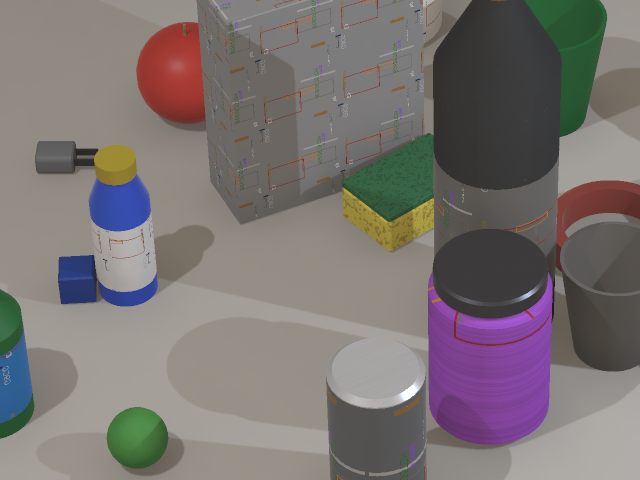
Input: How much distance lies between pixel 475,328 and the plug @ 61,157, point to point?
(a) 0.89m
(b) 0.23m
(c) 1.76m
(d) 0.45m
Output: (d) 0.45m
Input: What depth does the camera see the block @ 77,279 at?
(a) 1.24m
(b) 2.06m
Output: (b) 2.06m
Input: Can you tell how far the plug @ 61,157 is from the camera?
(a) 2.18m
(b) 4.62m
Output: (a) 2.18m
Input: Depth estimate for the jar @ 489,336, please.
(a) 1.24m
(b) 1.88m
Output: (b) 1.88m
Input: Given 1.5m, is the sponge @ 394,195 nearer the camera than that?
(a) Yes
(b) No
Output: (b) No
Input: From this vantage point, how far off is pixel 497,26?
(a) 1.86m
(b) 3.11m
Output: (a) 1.86m
